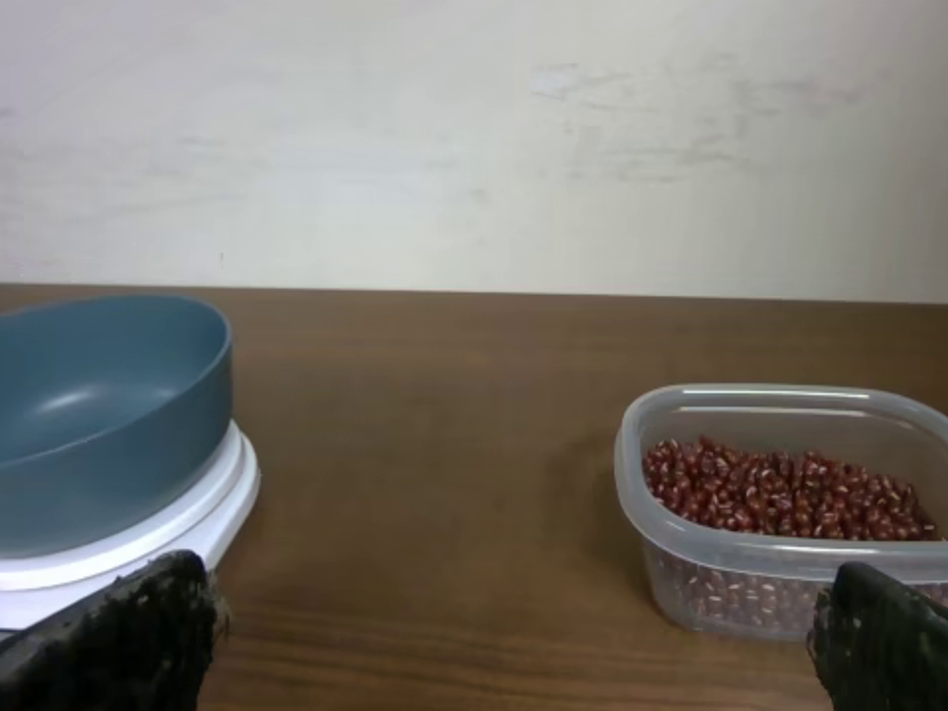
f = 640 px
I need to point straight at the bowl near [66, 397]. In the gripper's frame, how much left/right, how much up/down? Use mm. left 269 / down 106
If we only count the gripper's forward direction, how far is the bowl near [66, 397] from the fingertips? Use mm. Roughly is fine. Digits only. 253
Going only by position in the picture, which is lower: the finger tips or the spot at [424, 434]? the finger tips
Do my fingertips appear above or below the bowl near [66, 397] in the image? below
